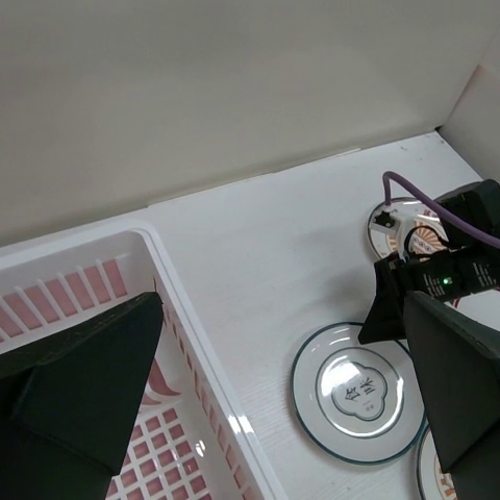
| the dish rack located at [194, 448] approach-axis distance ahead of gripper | 3.5 cm |
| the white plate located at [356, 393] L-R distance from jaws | right by 8.5 cm |
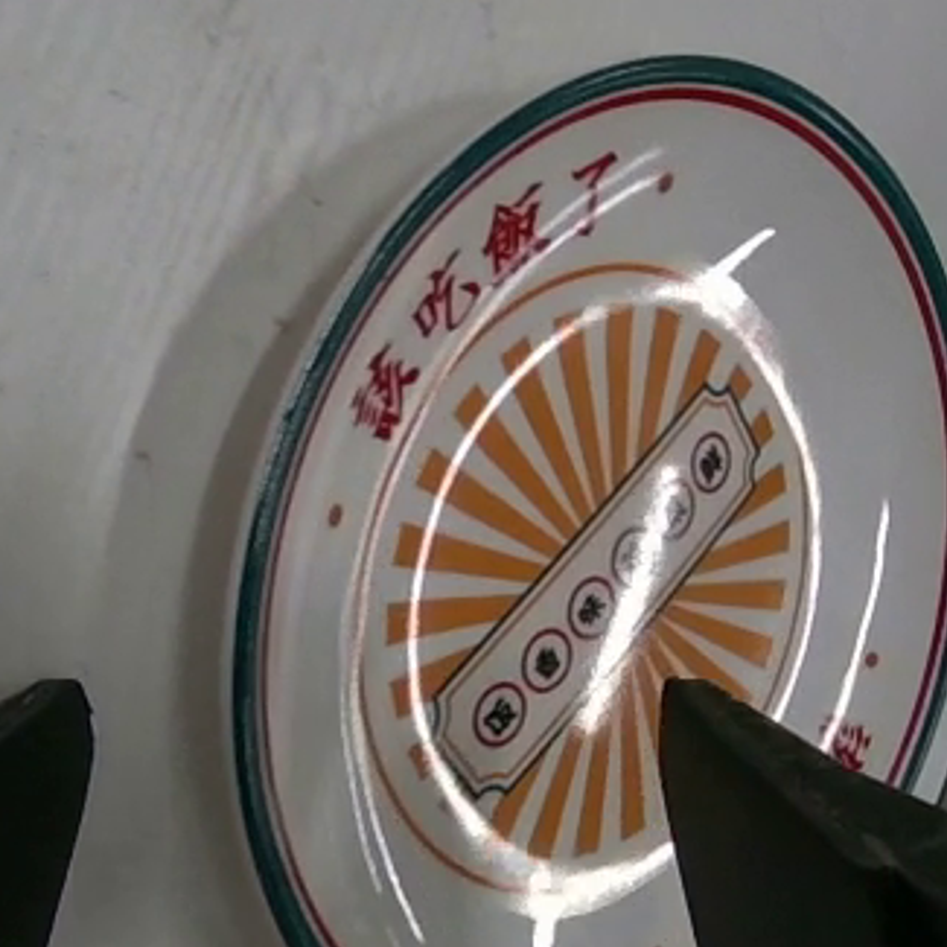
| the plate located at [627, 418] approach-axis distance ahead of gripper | 6.3 cm |
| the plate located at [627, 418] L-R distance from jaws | right by 4.4 cm |
